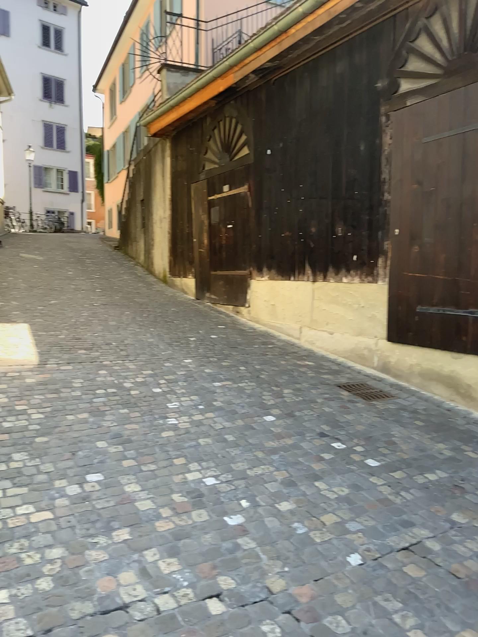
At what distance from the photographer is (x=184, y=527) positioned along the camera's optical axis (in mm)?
2676

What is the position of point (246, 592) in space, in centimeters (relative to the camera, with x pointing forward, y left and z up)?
(224, -3, -117)

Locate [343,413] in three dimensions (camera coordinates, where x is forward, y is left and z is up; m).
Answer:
(4.47, -0.87, -0.81)

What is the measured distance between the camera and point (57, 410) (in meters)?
4.02

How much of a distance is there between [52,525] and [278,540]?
112 cm

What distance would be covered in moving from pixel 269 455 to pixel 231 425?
527 mm

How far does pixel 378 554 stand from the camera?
2.57m

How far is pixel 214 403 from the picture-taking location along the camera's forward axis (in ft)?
14.6

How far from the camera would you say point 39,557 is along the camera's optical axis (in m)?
2.37

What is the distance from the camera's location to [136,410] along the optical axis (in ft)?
13.6

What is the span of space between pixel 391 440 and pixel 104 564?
237cm

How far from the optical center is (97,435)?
12.0 ft

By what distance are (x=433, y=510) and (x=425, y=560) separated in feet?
1.66

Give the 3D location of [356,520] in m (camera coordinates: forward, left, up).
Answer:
(2.86, -0.62, -1.10)

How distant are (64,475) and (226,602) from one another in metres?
1.36

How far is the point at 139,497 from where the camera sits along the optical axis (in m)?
2.92

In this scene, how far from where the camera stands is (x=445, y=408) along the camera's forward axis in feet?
15.8
